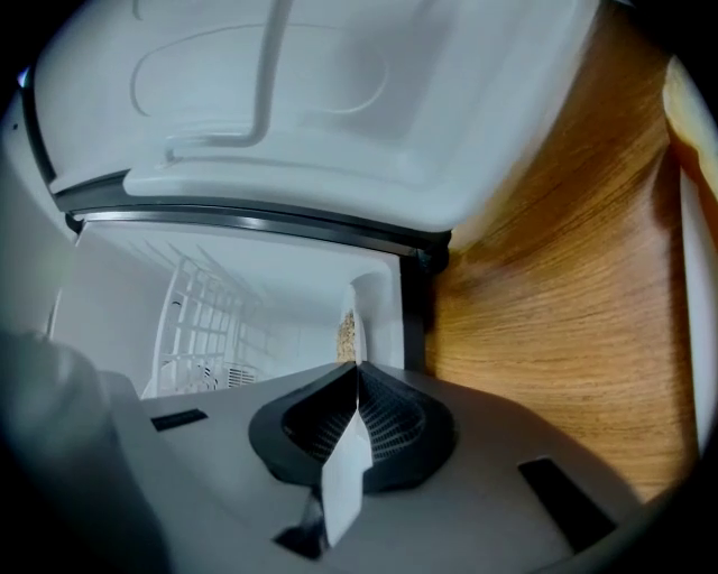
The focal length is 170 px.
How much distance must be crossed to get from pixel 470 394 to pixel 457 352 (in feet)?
0.228

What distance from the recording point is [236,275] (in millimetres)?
170

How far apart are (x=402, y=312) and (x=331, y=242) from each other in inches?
3.17

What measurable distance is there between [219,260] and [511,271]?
0.811 feet

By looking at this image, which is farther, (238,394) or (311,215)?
(311,215)

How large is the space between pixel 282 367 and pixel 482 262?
1.058 feet

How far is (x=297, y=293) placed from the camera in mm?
210

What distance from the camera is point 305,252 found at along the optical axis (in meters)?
0.134

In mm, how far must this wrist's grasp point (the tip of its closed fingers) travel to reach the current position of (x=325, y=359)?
209

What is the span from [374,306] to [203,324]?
8.64 inches

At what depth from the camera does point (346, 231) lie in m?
0.108

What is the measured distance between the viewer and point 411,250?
0.476 feet

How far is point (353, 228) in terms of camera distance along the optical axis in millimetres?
105

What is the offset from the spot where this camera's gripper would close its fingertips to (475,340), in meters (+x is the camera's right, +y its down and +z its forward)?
(0.094, -0.009, 0.004)

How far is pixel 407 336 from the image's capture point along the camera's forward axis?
0.127 meters

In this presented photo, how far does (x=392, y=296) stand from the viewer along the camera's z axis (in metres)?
0.139

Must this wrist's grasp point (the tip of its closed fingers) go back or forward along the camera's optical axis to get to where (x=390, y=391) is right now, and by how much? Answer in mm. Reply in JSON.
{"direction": "back", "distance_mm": 31}

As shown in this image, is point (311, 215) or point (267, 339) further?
point (267, 339)

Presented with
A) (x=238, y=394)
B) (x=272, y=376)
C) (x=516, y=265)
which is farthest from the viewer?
(x=272, y=376)

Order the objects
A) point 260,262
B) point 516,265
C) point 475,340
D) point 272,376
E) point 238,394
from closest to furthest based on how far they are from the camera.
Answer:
1. point 238,394
2. point 516,265
3. point 475,340
4. point 260,262
5. point 272,376

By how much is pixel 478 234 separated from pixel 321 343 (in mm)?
288

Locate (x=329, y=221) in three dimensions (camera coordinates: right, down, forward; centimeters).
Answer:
(-1.9, -3.8, 10.1)

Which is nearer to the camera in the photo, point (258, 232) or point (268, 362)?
point (258, 232)

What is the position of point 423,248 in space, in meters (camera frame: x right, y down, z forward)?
(0.050, -0.027, 0.127)

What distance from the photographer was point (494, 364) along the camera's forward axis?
3.57 inches

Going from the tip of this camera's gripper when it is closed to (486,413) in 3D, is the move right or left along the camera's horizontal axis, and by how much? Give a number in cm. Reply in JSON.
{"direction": "right", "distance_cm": 5.6}

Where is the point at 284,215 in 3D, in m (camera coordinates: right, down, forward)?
(-0.046, -0.041, 0.095)
